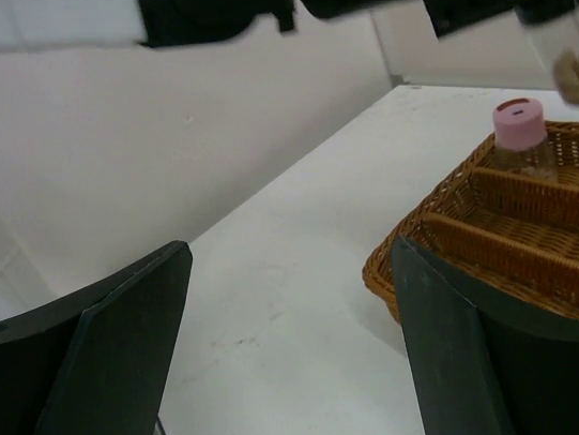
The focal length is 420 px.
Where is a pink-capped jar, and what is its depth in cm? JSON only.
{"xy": [523, 152], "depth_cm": 42.6}
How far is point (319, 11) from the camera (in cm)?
21.8
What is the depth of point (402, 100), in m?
0.831
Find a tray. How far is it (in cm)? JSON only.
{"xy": [560, 245], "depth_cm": 40.6}
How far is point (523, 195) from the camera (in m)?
0.432
